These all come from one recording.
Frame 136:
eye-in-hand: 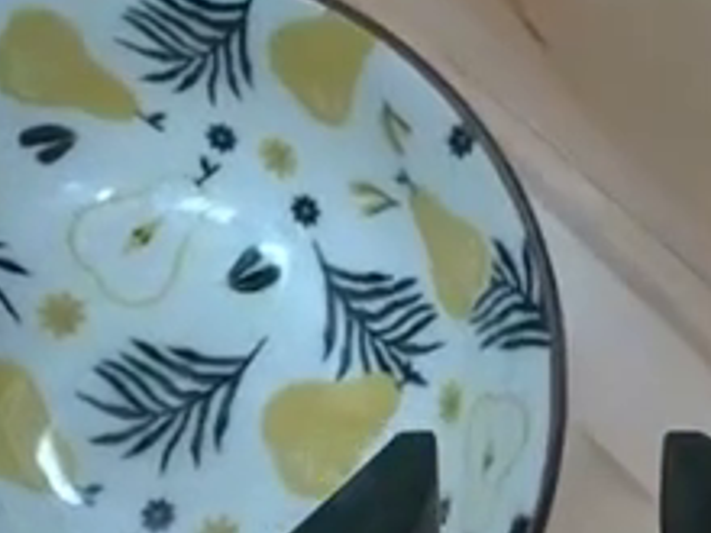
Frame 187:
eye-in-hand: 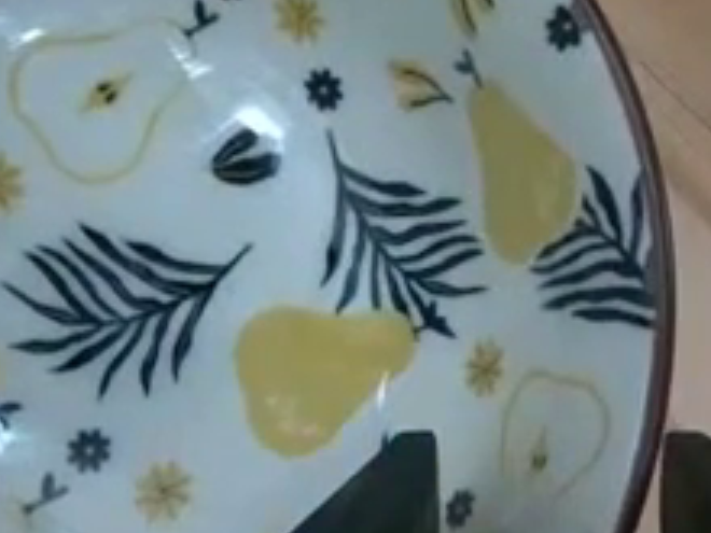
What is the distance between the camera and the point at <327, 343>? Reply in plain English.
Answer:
The point at <327, 343> sits about 0.133 meters away.
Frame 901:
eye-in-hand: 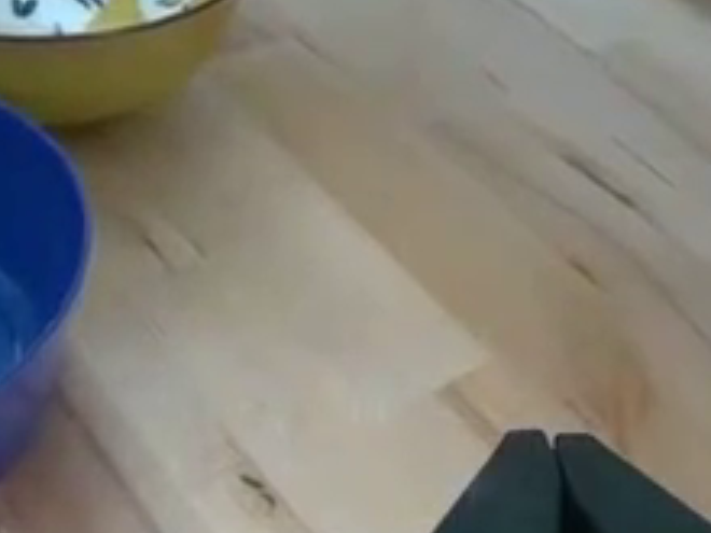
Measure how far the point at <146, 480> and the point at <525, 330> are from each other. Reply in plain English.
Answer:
Somewhere around 0.106 meters.
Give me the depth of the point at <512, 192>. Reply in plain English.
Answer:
0.323 meters.
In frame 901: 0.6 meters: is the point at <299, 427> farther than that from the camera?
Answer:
No.
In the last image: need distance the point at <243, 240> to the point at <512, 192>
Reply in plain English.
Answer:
0.085 meters or so.
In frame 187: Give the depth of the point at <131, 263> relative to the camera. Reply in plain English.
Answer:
It's 0.137 meters away.
